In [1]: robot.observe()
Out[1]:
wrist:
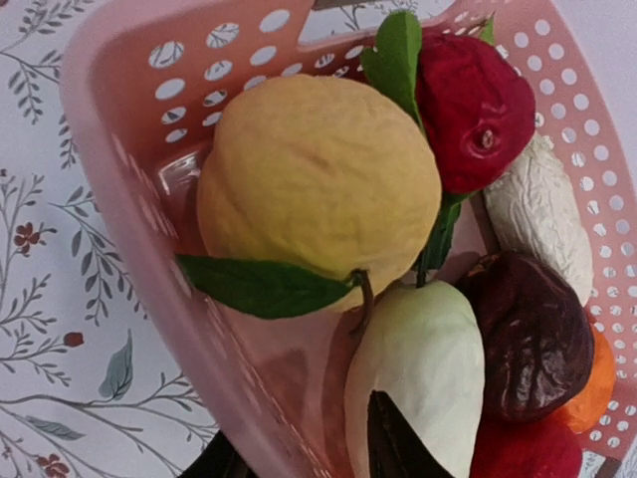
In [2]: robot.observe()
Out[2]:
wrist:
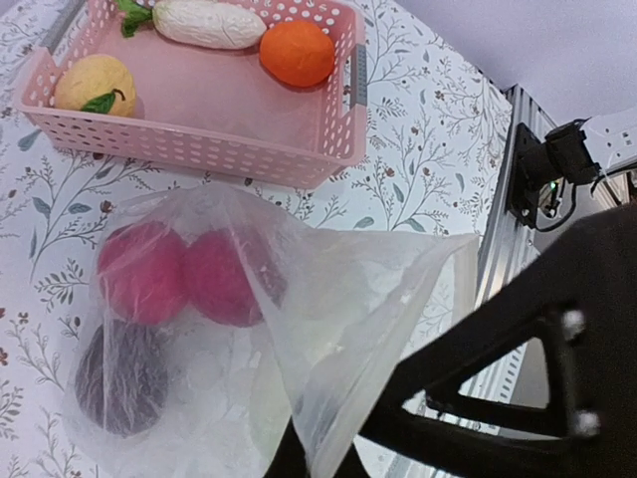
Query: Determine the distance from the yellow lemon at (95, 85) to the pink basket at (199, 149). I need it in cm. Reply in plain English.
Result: Approximately 10.5 centimetres.
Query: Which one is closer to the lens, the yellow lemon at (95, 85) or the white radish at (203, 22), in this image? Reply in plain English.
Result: Looks like the yellow lemon.
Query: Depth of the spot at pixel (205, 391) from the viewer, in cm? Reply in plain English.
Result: It's about 26.0 centimetres away.
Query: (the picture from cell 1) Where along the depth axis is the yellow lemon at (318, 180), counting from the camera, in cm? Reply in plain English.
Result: 8.5 centimetres, roughly.
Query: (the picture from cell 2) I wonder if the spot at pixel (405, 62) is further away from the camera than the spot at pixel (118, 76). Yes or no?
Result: yes
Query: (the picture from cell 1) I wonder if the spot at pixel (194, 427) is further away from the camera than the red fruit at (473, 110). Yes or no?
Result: yes
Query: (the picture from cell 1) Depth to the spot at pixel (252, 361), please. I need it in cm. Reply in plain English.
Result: 12.9 centimetres or so.
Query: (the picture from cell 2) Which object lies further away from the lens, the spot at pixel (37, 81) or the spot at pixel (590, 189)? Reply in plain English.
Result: The spot at pixel (590, 189), it's more distant.
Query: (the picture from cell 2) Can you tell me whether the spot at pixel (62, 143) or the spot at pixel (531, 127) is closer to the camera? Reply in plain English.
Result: The closer one is the spot at pixel (62, 143).
